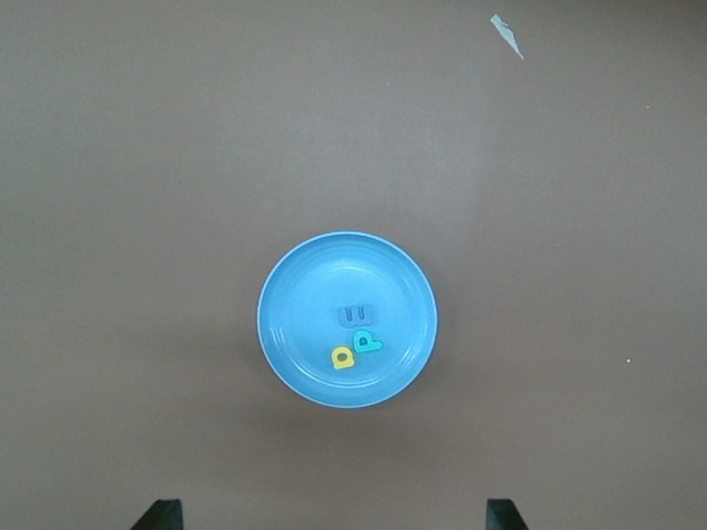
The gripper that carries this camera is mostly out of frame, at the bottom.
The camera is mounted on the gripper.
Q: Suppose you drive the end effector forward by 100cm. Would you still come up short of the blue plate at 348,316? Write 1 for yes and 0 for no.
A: 0
